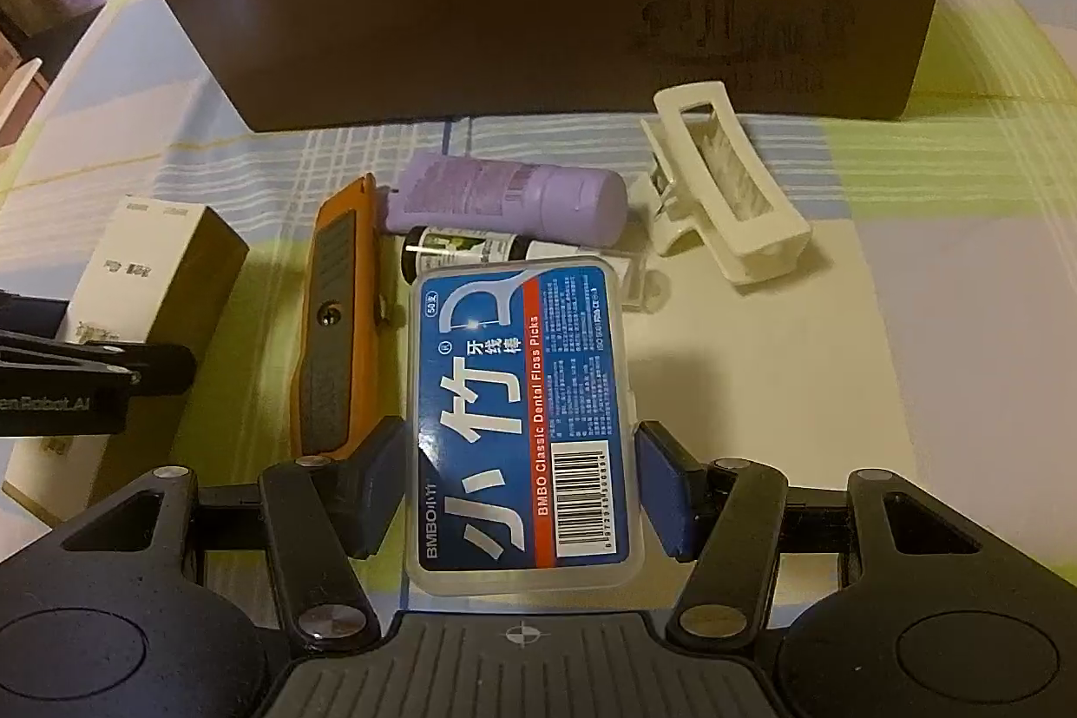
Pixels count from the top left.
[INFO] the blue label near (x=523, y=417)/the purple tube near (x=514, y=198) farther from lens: The purple tube
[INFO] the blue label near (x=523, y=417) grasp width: 1.7 inches
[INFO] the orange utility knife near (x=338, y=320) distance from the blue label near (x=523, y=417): 5.0 inches
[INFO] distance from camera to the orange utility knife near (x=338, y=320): 9.4 inches
